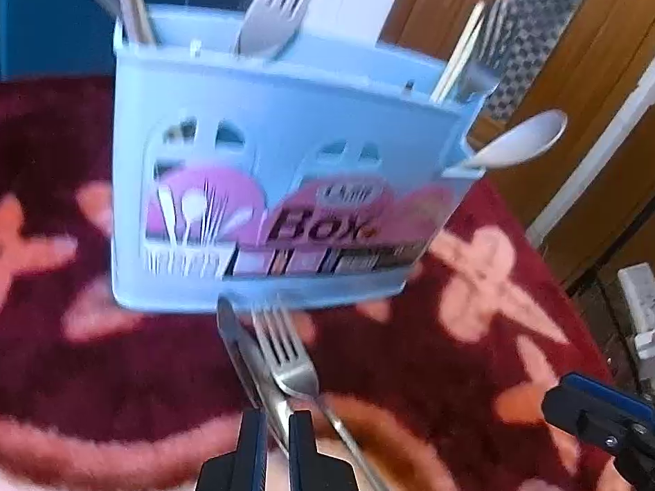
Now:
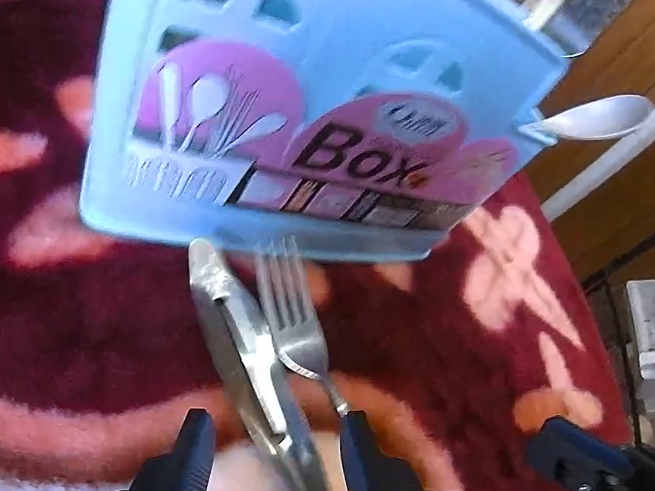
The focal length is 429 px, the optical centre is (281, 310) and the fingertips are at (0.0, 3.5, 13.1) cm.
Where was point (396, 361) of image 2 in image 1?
[378, 377]
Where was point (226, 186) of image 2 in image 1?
[220, 264]
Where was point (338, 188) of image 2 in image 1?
[306, 251]
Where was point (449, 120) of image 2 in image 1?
[374, 186]
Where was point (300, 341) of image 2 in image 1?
[293, 372]
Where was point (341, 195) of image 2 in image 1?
[310, 256]
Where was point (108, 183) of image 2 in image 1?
[132, 273]
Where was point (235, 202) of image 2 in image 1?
[231, 274]
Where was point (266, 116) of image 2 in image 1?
[238, 210]
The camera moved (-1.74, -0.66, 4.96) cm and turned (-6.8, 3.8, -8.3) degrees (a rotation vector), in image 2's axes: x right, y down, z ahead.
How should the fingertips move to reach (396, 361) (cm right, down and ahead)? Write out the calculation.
Same point in image 1: (378, 377)
Lens distortion: small
Without the rotation = (378, 377) rotated by (6.8, -3.8, 8.3) degrees = (341, 336)
Disparity in x = 341 - 396 = -55 px
Pixels from centre = 341 - 281 = 60 px
Depth = (focal length × move right - pixels from centre × move ahead) / disparity = (429 × (-1.74) - 60 × 4.96) / (-55) = (-746.46 - 297.6) / (-55) = -1044.06 / (-55) = 19.0 cm
Right of the camera = (x - centre x) × depth / focal length = (396 - 281) × 19.0 / 429 = 5.1 cm
Down from the camera = (y - centre y) × depth / focal length = (361 - 310) × 19.0 / 429 = 2.3 cm
From the fingertips = (right, down, depth) - fingertips = (5.1, 2.3, 19.0) - (0.0, 3.5, 13.1) = (5.1, -1.2, 5.9) cm
Would closing now pinch that exact spot? no
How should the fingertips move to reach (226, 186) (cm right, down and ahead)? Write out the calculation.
Same point in image 1: (220, 264)
Lens distortion: too large to triangulate
Depth ≈ 15.1 cm
Right of the camera = (x - centre x) × depth / focal length = (226 - 281) × 15.1 / 429 = -1.9 cm
Down from the camera = (y - centre y) × depth / focal length = (186 - 310) × 15.1 / 429 = -4.4 cm
From the fingertips = (right, down, depth) - fingertips = (-1.9, -4.4, 15.1) - (0.0, 3.5, 13.1) = (-1.9, -7.9, 2.0) cm
Would closing now pinch that exact spot? no
